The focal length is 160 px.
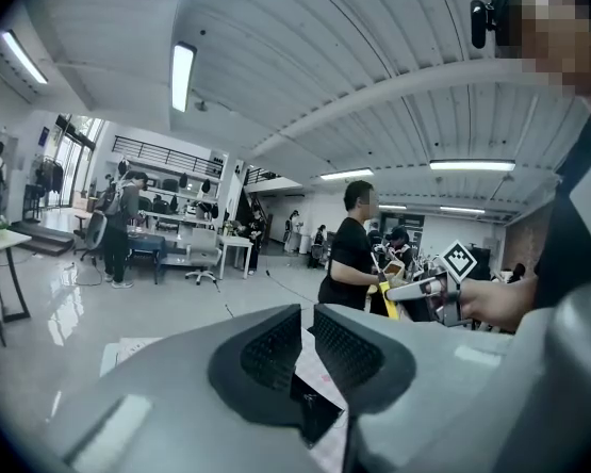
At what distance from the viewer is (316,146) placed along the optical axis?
2812 millimetres

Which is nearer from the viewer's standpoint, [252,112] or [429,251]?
[252,112]

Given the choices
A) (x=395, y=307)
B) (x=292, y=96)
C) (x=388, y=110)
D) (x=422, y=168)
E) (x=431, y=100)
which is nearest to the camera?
(x=395, y=307)

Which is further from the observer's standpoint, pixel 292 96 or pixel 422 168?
pixel 422 168

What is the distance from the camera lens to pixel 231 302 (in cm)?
221.2

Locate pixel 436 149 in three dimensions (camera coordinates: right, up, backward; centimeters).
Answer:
(219.9, 134.5, -180.4)

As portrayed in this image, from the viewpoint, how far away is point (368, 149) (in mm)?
2468

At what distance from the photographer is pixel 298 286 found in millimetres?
3355

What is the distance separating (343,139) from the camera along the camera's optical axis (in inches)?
92.58

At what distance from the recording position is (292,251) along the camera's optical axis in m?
5.316

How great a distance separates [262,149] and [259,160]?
2.600ft

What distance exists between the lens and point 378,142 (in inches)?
85.50

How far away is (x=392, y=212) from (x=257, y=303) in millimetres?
5226

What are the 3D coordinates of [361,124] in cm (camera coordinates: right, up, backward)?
(91.9, 158.3, -186.2)

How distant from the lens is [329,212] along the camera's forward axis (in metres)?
4.896

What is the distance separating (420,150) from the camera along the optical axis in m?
1.985

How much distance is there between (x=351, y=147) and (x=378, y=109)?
108.7cm

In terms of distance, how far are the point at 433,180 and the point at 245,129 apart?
4104 mm

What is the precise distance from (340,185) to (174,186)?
13.816 ft

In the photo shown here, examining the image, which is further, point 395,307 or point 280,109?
point 280,109

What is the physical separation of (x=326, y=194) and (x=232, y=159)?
9.721 ft

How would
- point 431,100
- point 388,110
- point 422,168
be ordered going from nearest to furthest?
point 431,100, point 388,110, point 422,168

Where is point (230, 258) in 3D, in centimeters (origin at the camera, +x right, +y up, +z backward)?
(-161.9, -55.4, -389.7)
